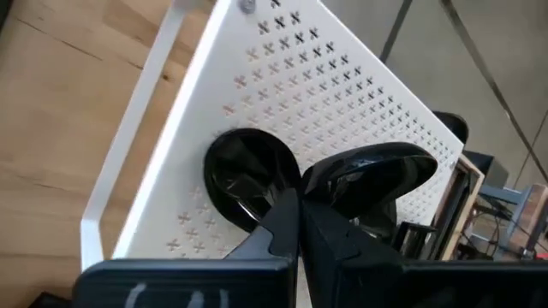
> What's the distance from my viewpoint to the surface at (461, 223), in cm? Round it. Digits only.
80
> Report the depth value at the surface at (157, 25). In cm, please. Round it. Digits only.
25
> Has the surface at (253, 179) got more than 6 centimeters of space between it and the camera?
Yes
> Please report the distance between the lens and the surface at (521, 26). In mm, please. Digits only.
2717
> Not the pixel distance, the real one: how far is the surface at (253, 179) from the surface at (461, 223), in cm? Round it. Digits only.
87
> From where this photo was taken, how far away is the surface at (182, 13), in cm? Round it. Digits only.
26
